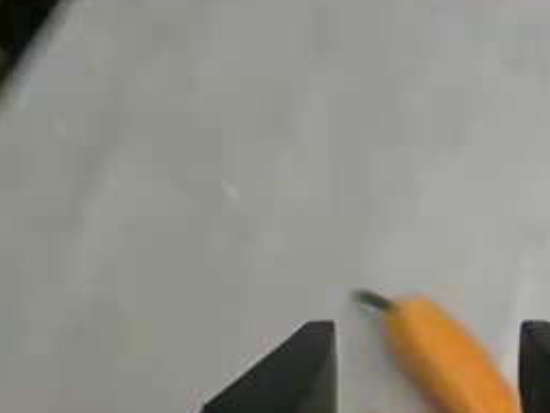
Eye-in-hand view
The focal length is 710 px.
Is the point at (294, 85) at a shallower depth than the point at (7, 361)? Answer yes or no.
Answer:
No.
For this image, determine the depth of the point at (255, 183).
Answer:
21.2 centimeters.
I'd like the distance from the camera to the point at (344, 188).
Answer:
20.5 centimeters.
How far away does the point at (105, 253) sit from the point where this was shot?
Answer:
20.8 centimeters.
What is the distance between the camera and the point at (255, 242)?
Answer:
20.0 centimeters.
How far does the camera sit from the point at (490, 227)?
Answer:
18.8 centimeters.
